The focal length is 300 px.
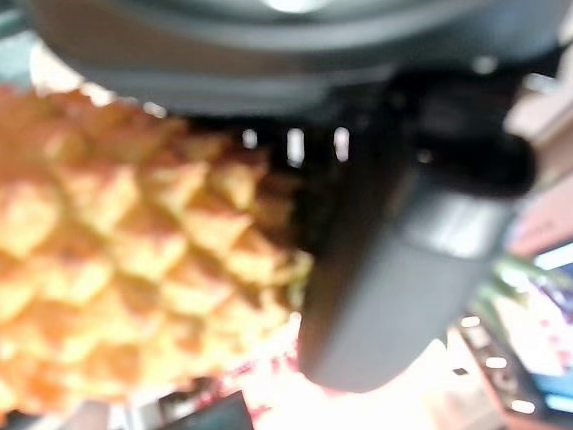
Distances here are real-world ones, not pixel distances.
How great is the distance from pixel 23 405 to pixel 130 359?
0.129 feet

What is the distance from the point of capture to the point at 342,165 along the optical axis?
0.285 feet

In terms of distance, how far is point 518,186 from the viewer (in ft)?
0.163

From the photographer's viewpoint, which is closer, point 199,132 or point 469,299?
point 469,299

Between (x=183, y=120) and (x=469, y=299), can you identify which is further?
(x=183, y=120)

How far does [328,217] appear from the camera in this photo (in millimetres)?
90

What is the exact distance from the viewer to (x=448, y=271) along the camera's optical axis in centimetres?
5.8

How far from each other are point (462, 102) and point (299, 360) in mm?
85

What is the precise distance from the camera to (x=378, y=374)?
0.084m

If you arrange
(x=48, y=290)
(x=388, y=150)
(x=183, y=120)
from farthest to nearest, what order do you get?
(x=183, y=120), (x=48, y=290), (x=388, y=150)

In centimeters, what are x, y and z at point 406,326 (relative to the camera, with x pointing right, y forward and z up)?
(2.8, 7.0, -2.6)

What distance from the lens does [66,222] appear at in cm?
7.8

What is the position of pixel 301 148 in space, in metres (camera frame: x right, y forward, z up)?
(0.006, 0.111, 0.024)

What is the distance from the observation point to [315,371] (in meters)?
0.089

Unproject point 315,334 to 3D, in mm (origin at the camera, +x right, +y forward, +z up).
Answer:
(8, 85, -34)

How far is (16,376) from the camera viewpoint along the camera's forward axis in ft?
0.280

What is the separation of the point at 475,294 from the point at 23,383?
121 mm

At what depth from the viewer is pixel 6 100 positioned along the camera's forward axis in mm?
91

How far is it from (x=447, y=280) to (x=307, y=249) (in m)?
0.049

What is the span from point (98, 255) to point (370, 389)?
0.287 feet

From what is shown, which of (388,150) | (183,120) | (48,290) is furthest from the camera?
(183,120)

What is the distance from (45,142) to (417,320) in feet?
0.338

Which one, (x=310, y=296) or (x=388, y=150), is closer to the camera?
(x=388, y=150)
